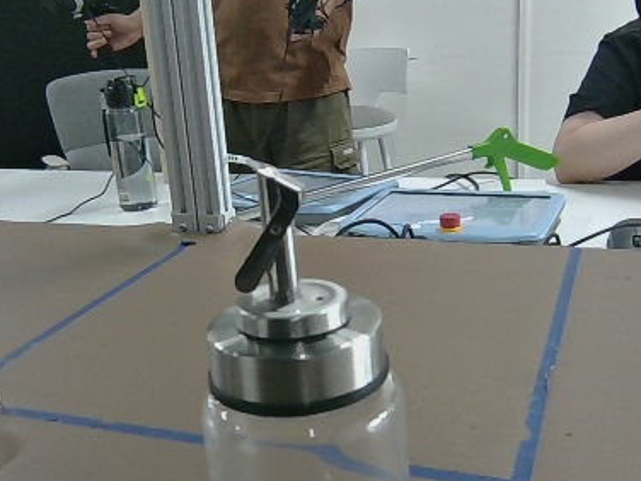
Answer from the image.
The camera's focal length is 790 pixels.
how far away is the spot at pixel (498, 79) from the camera in this shot Answer: I'd say 101.5 inches.
Tell me how far it is between the spot at pixel (198, 275) and the spot at pixel (563, 261). Answer: Straight line: 13.6 inches.
Is the spot at pixel (563, 261) less than 50 inches away from where the picture was taken? Answer: yes
Is the distance from the camera to the spot at pixel (183, 137) greater than the distance to the spot at pixel (285, 106)? Answer: no
How far is the spot at pixel (285, 106) to the spot at pixel (525, 111)? Answer: Around 40.0 inches, point to point.
distance from the spot at pixel (498, 79) to the spot at pixel (183, 137)? Answer: Straight line: 75.8 inches.
